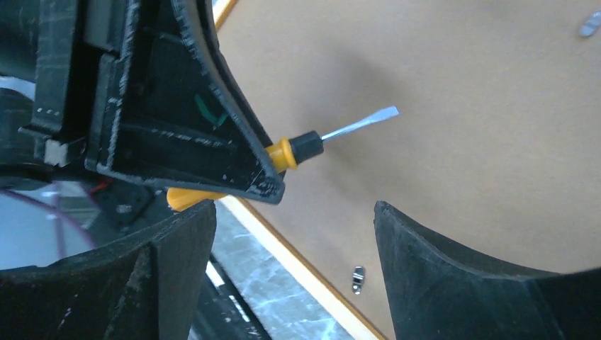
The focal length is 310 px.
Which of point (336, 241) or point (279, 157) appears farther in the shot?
point (336, 241)

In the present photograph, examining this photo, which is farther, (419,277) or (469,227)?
(469,227)

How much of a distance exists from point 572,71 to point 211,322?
38.8 cm

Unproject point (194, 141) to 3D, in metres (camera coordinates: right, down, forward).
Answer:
(-0.051, -0.012, 0.139)

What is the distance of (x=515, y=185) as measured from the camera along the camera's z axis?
0.748 ft

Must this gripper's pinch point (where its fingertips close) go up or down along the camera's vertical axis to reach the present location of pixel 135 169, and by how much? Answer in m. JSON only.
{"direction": "up", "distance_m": 0.018}

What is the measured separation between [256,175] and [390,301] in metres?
0.082

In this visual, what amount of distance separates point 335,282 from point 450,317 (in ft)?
0.692

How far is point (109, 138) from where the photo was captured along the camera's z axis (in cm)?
12.2

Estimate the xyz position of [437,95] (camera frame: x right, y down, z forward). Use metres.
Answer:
(0.109, -0.061, 0.254)

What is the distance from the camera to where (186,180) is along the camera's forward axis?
0.144 meters

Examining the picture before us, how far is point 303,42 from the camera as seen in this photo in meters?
0.304

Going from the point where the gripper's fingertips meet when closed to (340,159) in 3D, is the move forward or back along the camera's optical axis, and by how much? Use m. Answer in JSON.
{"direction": "forward", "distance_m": 0.129}

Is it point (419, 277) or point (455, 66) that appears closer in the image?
point (419, 277)

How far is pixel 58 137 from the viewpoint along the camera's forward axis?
11.4 cm

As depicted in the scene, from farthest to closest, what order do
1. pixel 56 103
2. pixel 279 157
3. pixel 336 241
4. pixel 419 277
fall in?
pixel 336 241 → pixel 279 157 → pixel 56 103 → pixel 419 277

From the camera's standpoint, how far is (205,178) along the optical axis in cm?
14.9

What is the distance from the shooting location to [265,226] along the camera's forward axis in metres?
0.296

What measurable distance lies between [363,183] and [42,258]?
0.461 m

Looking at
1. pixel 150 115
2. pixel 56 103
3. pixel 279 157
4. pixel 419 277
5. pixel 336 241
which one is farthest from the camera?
pixel 336 241

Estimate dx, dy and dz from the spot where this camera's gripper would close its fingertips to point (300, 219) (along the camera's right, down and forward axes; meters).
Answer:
(0.000, 0.029, 0.138)

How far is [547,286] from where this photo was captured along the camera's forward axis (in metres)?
0.044

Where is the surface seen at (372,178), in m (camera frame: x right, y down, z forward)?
(0.057, 0.009, 0.266)

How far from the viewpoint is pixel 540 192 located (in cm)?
22.2

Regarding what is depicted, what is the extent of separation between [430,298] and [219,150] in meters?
0.107

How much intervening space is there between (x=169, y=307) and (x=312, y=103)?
22.7 centimetres

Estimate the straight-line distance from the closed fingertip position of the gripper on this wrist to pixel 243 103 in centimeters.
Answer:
6.0
